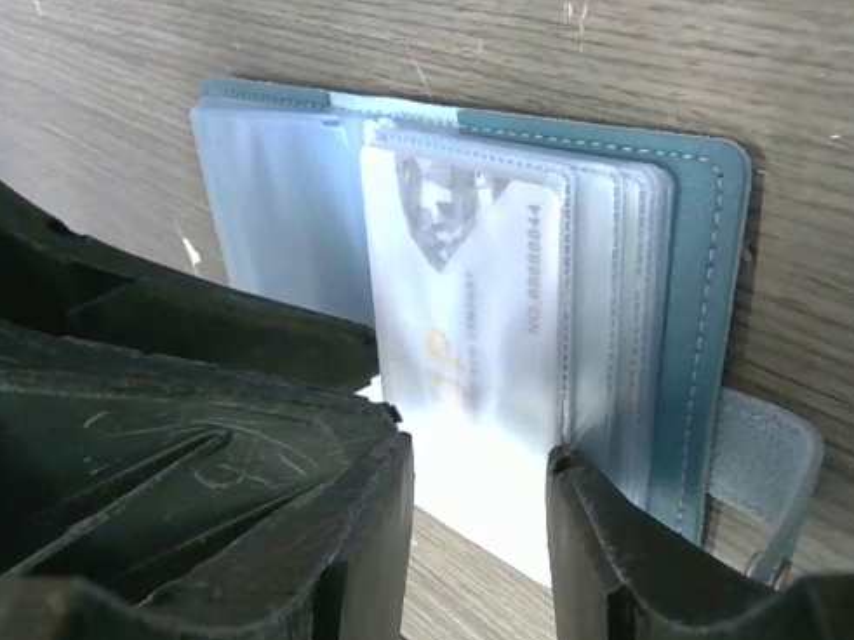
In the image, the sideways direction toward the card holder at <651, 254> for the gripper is right.
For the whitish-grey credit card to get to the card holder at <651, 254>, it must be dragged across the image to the right.
